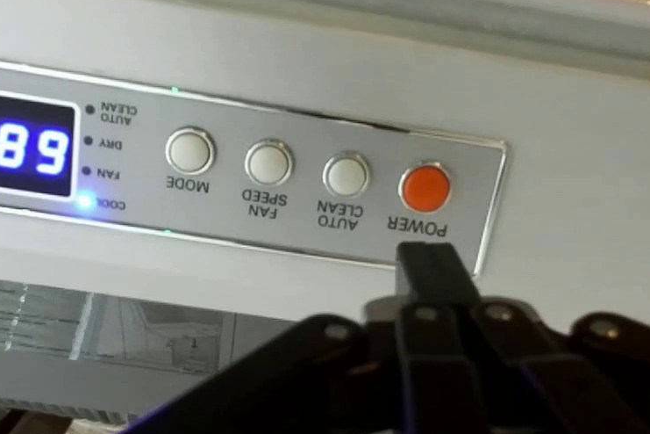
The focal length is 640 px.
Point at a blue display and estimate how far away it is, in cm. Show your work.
Pixel: (8, 140)
Endpoints: (2, 188), (15, 96)
Span in pixels = sqrt((15 - 2)^2 + (188 - 96)^2) = 93 px
Physical span ≈ 3.1 cm
Depth = focal length * physical span / span in pixels = 640 * 3.1 / 93 = 21.3 cm
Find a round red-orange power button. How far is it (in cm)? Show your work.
Pixel: (425, 182)
Endpoints: (399, 188), (450, 188)
Span in pixels = 450 - 399 = 51 px
Physical span ≈ 1.7 cm
Depth = focal length * physical span / span in pixels = 640 * 1.7 / 51 = 21.3 cm
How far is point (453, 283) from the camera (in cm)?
14.2
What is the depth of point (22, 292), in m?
0.253
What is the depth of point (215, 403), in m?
0.100
